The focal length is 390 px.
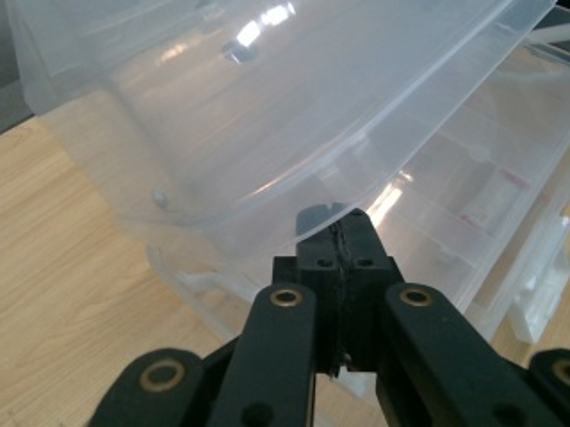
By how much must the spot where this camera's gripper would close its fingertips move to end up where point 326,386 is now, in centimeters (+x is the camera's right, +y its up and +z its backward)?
(1.9, -11.7, -16.4)

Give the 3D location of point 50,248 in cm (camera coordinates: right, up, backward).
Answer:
(-20.3, -3.0, -33.6)

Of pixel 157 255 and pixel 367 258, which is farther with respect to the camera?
pixel 157 255

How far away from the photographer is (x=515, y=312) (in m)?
0.228

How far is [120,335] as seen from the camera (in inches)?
11.60

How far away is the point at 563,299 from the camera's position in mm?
310

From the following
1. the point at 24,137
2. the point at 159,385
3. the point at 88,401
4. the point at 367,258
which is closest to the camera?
the point at 159,385

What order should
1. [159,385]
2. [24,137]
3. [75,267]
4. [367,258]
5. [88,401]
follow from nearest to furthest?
[159,385]
[367,258]
[88,401]
[75,267]
[24,137]

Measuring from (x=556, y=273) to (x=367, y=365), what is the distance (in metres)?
0.244

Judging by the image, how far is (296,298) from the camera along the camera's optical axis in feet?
0.242

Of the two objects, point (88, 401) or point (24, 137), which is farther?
point (24, 137)

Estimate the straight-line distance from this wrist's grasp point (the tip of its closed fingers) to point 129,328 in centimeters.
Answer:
24.0

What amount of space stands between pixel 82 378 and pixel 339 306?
26.9 cm

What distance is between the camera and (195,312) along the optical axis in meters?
0.305

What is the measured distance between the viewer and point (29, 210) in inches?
14.08

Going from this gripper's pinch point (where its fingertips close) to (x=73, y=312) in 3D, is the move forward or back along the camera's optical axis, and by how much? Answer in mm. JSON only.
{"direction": "forward", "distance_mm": 191}

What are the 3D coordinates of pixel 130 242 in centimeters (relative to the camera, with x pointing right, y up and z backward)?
(-13.5, -2.6, -34.0)

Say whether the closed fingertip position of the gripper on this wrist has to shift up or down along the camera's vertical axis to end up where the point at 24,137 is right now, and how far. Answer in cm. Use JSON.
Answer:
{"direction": "up", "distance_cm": 8.8}

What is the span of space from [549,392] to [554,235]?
0.219 meters

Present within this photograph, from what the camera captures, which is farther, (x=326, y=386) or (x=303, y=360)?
(x=326, y=386)

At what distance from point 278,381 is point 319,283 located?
0.102 ft

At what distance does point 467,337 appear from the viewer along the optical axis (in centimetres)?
6.0

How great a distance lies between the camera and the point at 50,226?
34.8 cm

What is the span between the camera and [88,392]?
27.3cm

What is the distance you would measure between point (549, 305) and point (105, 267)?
33.4cm

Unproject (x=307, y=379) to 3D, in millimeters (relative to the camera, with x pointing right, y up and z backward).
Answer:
(3, -23, -53)

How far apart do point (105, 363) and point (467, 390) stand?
29.4cm
